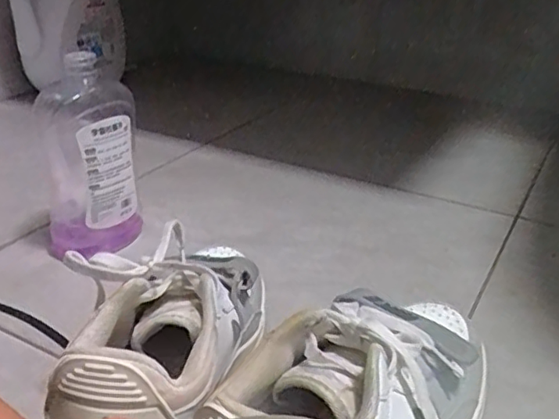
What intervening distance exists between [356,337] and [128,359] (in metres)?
0.122

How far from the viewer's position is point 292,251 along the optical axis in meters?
0.571

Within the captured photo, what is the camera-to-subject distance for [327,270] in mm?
544

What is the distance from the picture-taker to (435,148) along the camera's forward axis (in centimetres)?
86.8

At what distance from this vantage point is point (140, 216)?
1.947ft

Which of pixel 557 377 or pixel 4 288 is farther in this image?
pixel 4 288

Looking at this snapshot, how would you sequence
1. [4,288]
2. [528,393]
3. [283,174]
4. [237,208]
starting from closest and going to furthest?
[528,393] → [4,288] → [237,208] → [283,174]

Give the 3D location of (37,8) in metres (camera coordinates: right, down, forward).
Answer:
(-0.364, -0.302, 0.903)

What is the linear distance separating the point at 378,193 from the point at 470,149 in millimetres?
174

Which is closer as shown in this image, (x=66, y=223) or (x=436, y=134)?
(x=66, y=223)

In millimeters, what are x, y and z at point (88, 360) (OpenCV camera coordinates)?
(-82, 65, 258)

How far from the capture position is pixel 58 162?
1.772ft

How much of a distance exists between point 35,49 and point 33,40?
0.046ft

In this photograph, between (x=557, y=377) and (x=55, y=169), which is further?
(x=55, y=169)

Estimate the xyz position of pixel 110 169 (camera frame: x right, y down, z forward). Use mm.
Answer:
(-147, -35, 523)

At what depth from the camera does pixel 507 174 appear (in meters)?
0.698

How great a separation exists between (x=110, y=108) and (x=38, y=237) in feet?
0.496

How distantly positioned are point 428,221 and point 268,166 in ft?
0.720

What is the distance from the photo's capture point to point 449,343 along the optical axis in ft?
1.095

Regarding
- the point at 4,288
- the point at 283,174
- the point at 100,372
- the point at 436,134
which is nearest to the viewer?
the point at 100,372

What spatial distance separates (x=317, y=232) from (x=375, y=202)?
0.098 m

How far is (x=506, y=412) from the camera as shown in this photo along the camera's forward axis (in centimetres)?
38.5

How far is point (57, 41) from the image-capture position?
0.912 meters
